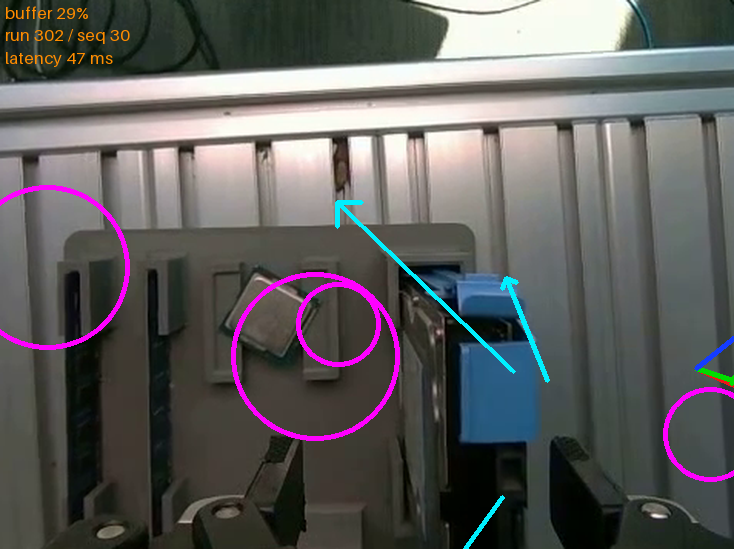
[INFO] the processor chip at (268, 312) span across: 35 millimeters
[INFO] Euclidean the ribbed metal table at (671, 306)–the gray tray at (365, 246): 169 millimeters
